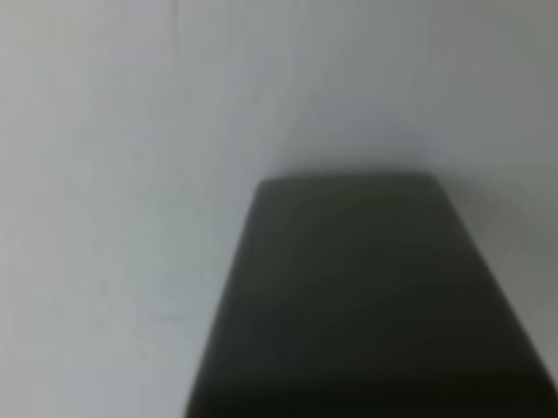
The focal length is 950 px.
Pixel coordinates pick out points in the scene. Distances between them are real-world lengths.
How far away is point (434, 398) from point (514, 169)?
11.4cm

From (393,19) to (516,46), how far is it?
25 mm

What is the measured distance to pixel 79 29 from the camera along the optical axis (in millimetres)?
180

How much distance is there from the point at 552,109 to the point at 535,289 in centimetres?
3.8

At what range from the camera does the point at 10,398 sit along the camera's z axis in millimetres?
200

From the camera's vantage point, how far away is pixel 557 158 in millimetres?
191

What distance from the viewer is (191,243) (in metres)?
0.192

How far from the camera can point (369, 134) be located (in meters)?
0.188

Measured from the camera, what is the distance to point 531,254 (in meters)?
0.196

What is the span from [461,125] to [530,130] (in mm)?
14

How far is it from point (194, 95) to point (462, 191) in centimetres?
5.7

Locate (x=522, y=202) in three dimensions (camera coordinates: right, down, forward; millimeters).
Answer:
(50, -1, 193)

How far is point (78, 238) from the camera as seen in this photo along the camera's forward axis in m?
0.191

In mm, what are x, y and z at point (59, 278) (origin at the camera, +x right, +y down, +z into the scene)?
(-44, 14, 193)

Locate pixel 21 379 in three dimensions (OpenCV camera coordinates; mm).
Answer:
(-53, 35, 199)

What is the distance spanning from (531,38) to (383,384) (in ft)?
0.381

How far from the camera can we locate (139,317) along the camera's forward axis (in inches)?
7.71

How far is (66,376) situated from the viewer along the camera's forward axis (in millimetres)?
199
